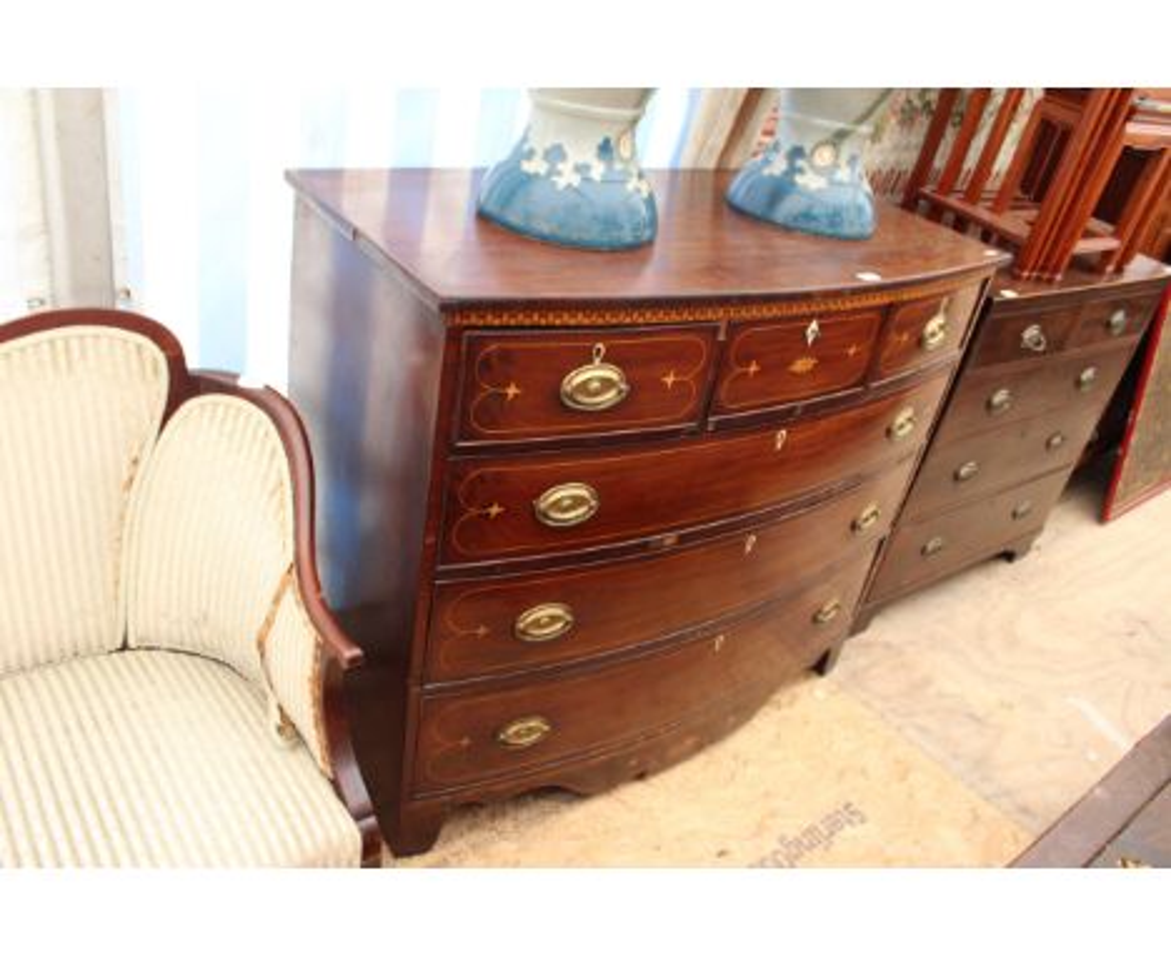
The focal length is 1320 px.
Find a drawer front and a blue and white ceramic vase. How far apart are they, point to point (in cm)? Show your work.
Drawer front: pixel (669, 481), depth: about 201.3 cm
Blue and white ceramic vase: pixel (576, 173), depth: about 190.8 cm
Difference in the image plane: about 46.6 cm
Depth difference = 201.3 - 190.8 = 10.5 cm
Total distance = sqrt(difference in the image plane^2 + depth difference^2) = sqrt(46.6^2 + 10.5^2) = 47.8 cm
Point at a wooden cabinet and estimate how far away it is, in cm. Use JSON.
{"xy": [596, 471], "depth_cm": 192.4}
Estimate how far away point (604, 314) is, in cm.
178.1
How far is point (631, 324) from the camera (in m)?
1.815
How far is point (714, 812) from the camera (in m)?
2.518
